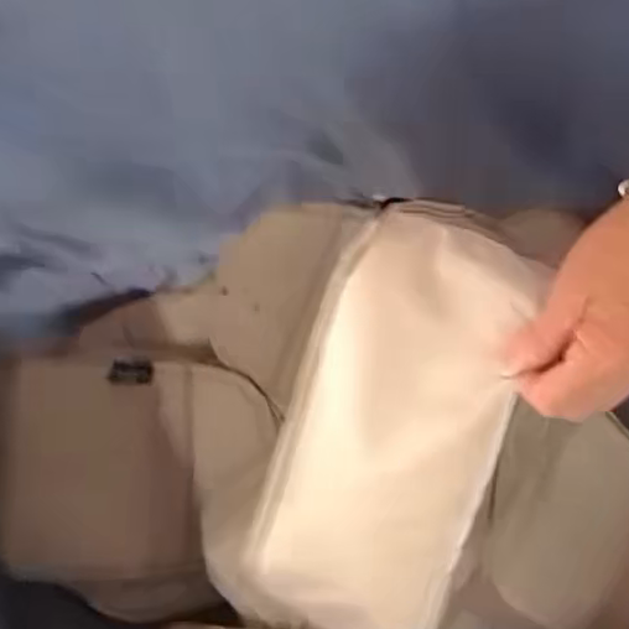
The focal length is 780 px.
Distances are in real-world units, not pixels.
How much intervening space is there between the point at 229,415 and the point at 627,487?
0.526m

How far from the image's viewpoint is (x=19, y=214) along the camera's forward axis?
0.753 m

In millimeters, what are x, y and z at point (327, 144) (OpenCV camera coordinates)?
(13, -169, 778)

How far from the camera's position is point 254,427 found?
3.341 ft

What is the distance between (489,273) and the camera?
1.462ft

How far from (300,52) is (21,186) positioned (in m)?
0.275

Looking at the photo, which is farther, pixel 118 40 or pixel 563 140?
pixel 563 140

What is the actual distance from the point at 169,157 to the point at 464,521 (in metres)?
0.467

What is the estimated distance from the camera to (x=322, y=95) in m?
0.690

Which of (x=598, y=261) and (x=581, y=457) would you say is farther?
(x=581, y=457)

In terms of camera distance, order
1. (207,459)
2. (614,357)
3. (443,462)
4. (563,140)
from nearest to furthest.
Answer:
(614,357), (443,462), (563,140), (207,459)

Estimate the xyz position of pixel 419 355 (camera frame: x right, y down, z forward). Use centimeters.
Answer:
(6.1, 2.4, 44.6)

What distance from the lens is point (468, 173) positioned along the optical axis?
963 millimetres

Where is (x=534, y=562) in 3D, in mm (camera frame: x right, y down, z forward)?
(267, 302, 921)

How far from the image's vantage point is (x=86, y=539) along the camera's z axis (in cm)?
93.6

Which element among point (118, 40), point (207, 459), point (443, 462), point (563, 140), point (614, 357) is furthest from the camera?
point (207, 459)

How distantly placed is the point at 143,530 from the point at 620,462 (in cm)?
61.4

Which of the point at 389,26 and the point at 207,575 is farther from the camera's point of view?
the point at 207,575

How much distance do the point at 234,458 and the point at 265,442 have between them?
1.78 inches

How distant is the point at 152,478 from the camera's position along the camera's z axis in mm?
986

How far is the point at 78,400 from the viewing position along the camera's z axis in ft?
3.277

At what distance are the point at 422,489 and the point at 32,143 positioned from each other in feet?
1.456

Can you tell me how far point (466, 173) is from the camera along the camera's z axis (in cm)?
96.4
